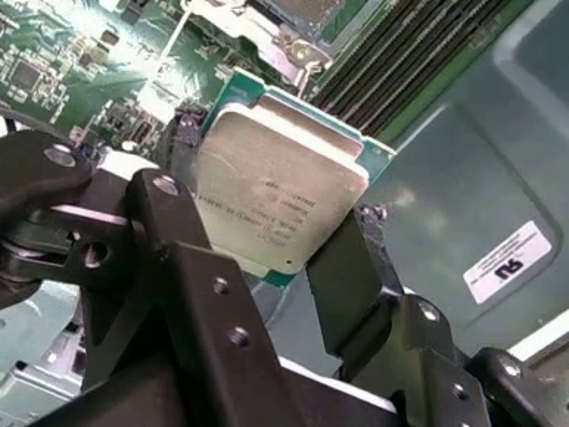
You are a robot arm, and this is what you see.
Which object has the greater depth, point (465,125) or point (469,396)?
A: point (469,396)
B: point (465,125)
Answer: B
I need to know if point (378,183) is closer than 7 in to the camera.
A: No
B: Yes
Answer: A
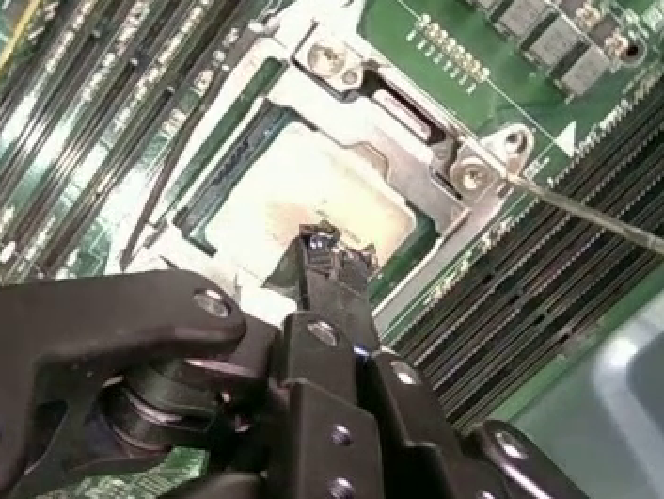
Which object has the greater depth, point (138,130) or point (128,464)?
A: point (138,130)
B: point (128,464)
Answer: A
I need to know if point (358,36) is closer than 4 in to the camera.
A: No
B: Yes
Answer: A
